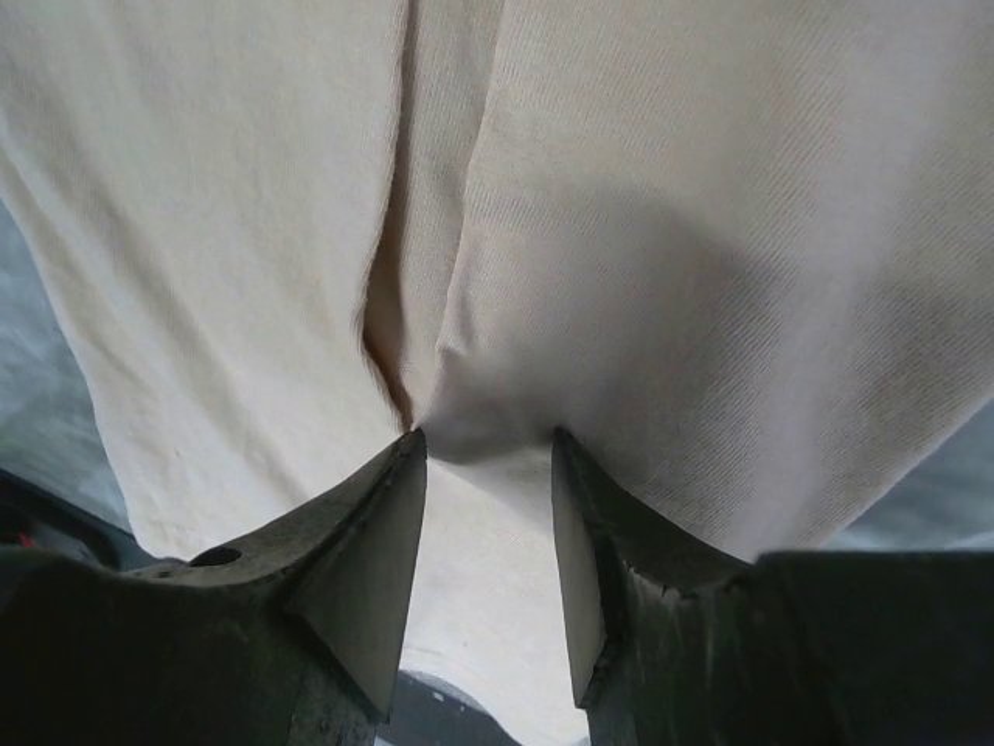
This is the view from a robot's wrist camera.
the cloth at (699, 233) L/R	right
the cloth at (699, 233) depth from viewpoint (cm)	9.7
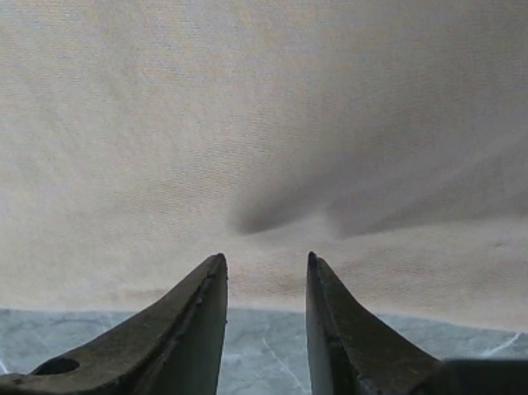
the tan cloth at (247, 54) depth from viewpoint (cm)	12.9
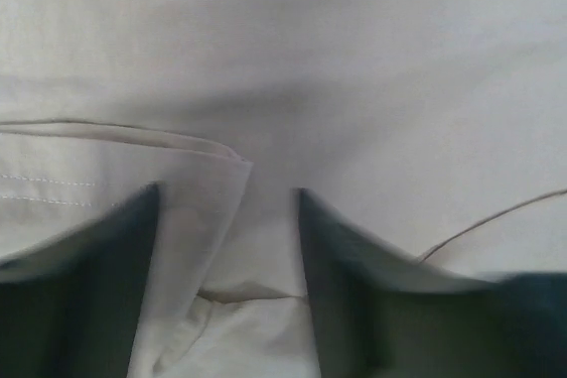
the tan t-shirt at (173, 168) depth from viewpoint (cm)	16.6
